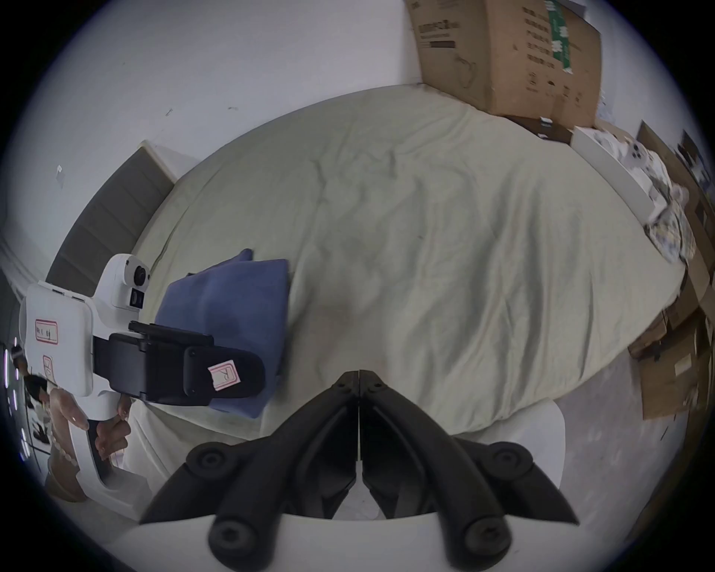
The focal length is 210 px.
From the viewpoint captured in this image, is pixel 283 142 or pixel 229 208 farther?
pixel 283 142

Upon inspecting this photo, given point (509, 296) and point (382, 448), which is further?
point (509, 296)

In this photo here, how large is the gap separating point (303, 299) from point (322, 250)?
2.48 inches

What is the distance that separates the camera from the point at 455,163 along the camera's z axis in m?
0.273

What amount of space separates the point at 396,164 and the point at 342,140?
0.181m

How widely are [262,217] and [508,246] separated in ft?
1.138

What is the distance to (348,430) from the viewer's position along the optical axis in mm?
73

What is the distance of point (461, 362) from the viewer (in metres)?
0.154

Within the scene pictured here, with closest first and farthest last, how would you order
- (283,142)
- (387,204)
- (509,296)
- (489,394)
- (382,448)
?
(382,448)
(489,394)
(509,296)
(387,204)
(283,142)

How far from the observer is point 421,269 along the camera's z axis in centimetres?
20.2

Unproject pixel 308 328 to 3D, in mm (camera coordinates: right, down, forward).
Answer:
(-47, 41, 199)

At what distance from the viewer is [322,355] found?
0.603 feet

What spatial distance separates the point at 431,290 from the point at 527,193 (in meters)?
0.223

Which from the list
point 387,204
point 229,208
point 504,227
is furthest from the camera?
point 229,208

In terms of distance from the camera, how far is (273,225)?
0.290 m

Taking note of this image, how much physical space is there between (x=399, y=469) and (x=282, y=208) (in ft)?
1.119

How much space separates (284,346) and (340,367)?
6.3 centimetres

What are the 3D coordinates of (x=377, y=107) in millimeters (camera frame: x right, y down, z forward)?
(60, -548, 493)

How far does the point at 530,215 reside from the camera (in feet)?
0.657

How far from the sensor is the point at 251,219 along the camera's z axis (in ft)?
1.040

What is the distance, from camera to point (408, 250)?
0.215 meters

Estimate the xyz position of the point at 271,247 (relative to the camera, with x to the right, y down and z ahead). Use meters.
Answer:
(-0.115, -0.052, 0.266)

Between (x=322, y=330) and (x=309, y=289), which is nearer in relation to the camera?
(x=322, y=330)
